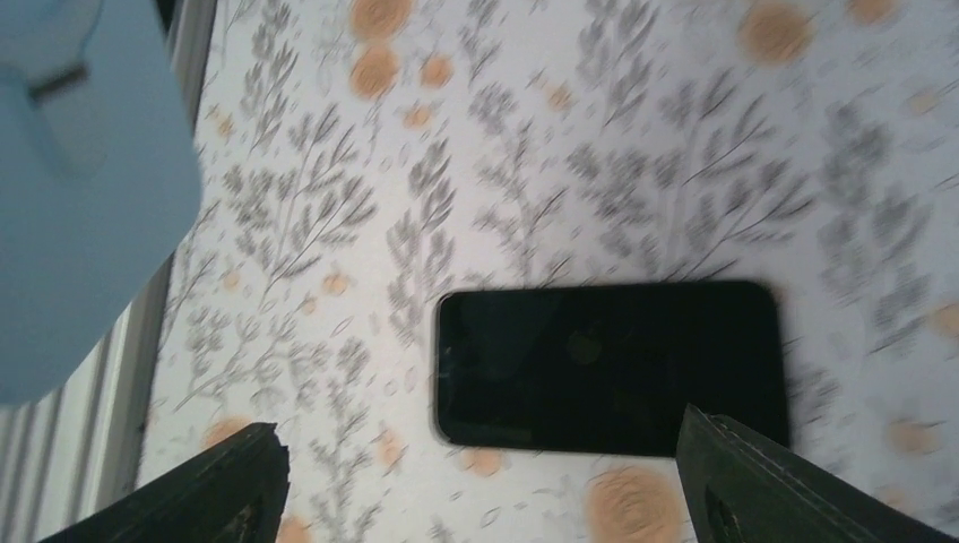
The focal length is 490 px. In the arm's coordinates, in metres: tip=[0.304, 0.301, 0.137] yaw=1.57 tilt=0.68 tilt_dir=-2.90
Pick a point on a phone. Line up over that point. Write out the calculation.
Phone: pixel (573, 367)
Going straight down, the gripper lands at: (550, 412)
Error right in the image ≈ 0.011 m
Error up in the image ≈ 0.019 m
Image right, in the arm's axes = (cos(yaw), sin(yaw)) = (cos(1.57), sin(1.57)) = (0.001, 1.000)
Image up, in the arm's axes = (-sin(yaw), cos(yaw)) = (-1.000, 0.001)
Move = error right × image right + error up × image up = 0.011 × (0.001, 1.000) + 0.019 × (-1.000, 0.001) = (-0.019, 0.011) m
Target = tip + move = (0.304, 0.301) + (-0.019, 0.011) = (0.285, 0.312) m
Distance to move = √((-0.019)² + 0.011²) = 0.022 m
Lined up before the move (within 0.02 m)? 0.022 ≥ 0.02, so no
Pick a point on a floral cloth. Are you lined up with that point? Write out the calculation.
Floral cloth: pixel (477, 144)
Going straight down, the gripper lands at: (550, 412)
Error right in the image ≈ -0.032 m
Error up in the image ≈ 0.131 m
Image right, in the arm's axes = (cos(yaw), sin(yaw)) = (cos(1.57), sin(1.57)) = (0.001, 1.000)
Image up, in the arm's axes = (-sin(yaw), cos(yaw)) = (-1.000, 0.001)
Move = error right × image right + error up × image up = -0.032 × (0.001, 1.000) + 0.131 × (-1.000, 0.001) = (-0.131, -0.032) m
Target = tip + move = (0.304, 0.301) + (-0.131, -0.032) = (0.173, 0.269) m
Distance to move = √((-0.131)² + (-0.032)²) = 0.135 m
Lined up (within 0.02 m)? 0.135 ≥ 0.02, so no
